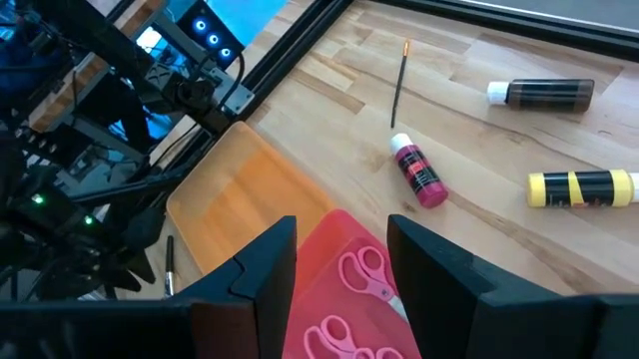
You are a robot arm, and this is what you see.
Is the yellow bottle located at (597, 187) more than 0.73 m distant from the gripper fingertips along a straight line? Return a boolean. false
Would a person carrying the pink paint bottle located at (431, 192) over to the yellow bottle located at (597, 187) have to move it toward the right or the left side of the photo? right
Does forward motion of 0.3 m put the gripper's fingertips on the near side of the point level with the pink paint bottle located at (431, 192)? Return a boolean. false
